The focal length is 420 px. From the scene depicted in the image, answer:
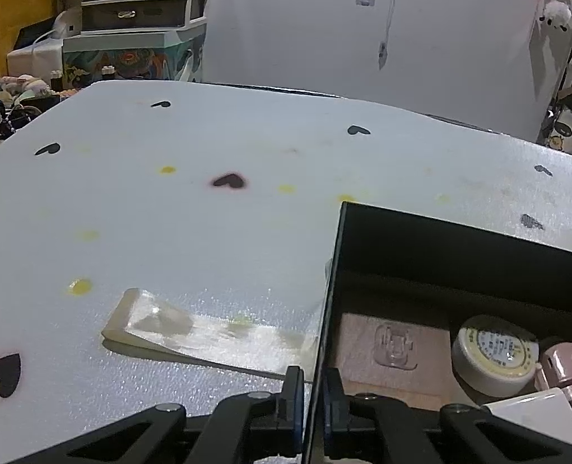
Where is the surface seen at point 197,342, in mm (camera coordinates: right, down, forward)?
(-48, 58, 216)

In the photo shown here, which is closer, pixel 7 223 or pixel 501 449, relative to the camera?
pixel 501 449

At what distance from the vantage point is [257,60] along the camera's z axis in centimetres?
123.5

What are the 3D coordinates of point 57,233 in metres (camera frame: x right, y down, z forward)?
(-0.174, -0.003, 0.285)

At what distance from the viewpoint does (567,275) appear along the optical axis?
0.210m

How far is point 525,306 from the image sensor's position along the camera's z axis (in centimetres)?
22.7

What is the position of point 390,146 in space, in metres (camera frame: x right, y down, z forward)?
(0.117, -0.099, 0.458)

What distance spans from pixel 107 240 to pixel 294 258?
0.444ft

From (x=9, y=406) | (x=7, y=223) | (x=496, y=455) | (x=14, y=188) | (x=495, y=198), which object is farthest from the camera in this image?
(x=495, y=198)

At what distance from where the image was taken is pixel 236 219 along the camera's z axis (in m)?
0.315

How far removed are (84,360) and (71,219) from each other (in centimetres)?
14.1

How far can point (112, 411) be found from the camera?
177 mm

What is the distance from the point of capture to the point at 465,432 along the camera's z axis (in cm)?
7.4

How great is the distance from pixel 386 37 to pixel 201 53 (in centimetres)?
56.7

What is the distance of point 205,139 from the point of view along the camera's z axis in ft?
1.407

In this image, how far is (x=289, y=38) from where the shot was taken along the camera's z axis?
118.9cm

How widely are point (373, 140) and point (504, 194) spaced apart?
15.8 cm

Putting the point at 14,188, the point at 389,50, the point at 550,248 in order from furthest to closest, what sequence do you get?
the point at 389,50 > the point at 14,188 > the point at 550,248

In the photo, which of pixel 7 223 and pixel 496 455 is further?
pixel 7 223

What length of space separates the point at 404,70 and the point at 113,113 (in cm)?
96.8

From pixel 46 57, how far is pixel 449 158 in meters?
1.077

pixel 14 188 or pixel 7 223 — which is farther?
pixel 14 188

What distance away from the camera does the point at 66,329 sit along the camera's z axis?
0.214 m
